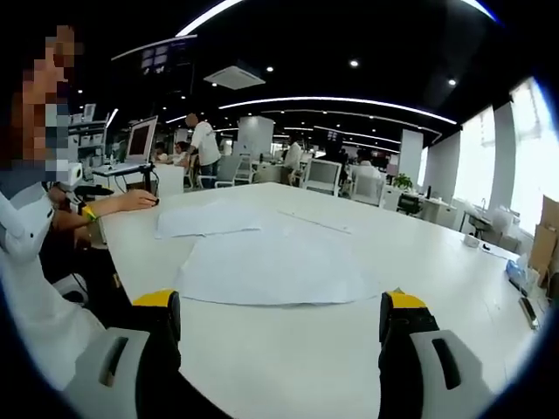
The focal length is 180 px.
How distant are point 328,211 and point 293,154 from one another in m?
3.37

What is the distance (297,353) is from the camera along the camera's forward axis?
0.17 metres

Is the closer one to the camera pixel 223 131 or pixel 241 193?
pixel 241 193

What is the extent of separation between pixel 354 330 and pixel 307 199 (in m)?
0.79

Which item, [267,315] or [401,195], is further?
[401,195]

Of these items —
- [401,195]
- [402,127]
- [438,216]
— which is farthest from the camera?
[402,127]

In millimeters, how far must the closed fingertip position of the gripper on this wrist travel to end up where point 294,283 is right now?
192

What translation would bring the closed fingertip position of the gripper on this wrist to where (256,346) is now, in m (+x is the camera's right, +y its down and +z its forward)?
(-0.039, 0.106, 0.048)

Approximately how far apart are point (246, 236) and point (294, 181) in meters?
3.56

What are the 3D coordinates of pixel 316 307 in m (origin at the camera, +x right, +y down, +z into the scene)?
(0.057, 0.147, 0.252)

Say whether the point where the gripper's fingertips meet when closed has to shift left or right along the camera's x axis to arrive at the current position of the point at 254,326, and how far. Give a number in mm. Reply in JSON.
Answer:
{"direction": "left", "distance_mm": 44}

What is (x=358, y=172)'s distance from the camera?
2.42 metres

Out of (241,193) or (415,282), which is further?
(241,193)

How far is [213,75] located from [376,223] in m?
3.64

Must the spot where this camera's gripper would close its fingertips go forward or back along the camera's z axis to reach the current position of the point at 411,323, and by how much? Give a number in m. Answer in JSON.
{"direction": "back", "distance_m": 0.069}

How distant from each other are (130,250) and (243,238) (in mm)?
283

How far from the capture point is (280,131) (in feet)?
17.73

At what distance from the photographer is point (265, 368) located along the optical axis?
14.7 centimetres

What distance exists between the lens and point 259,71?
280.7 centimetres

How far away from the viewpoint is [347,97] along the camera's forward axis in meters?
3.52

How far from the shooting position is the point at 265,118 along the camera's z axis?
5.27 meters

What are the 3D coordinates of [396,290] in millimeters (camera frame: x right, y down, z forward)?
(231, 155, 287)

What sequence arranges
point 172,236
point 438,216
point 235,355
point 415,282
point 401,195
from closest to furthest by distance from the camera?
1. point 235,355
2. point 415,282
3. point 172,236
4. point 438,216
5. point 401,195

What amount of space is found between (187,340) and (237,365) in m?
0.07

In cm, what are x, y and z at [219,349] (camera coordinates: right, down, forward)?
(-7.0, 16.1, 16.2)

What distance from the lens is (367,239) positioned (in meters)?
0.52

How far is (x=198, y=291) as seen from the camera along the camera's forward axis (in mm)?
250
